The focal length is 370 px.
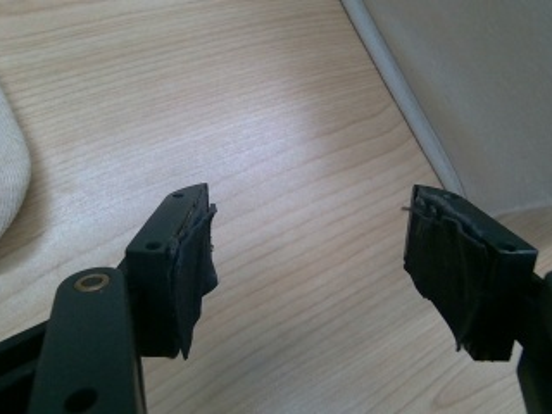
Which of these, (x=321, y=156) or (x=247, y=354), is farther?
(x=321, y=156)

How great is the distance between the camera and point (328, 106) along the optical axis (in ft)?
0.58

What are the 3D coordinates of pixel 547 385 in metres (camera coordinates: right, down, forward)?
(0.047, 0.031, 0.065)

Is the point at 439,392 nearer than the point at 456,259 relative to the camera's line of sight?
No

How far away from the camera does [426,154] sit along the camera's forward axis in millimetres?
184

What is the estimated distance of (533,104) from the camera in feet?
0.42

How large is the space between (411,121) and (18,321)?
7.30 inches

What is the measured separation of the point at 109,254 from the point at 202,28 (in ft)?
0.35

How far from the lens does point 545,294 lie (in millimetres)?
68

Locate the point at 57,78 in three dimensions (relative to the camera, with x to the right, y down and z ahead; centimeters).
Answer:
(-8.8, -5.2, 14.9)

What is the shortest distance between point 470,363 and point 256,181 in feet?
0.41

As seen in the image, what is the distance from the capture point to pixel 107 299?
0.214 feet

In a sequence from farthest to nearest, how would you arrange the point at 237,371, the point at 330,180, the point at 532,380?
1. the point at 330,180
2. the point at 237,371
3. the point at 532,380

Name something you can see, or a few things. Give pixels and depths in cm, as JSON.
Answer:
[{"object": "bin wall", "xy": [513, 88], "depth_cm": 13.3}]

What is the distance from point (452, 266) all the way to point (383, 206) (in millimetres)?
89

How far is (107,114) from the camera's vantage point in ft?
0.49

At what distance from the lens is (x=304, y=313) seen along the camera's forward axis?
15.5 cm

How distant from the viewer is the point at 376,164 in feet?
0.58
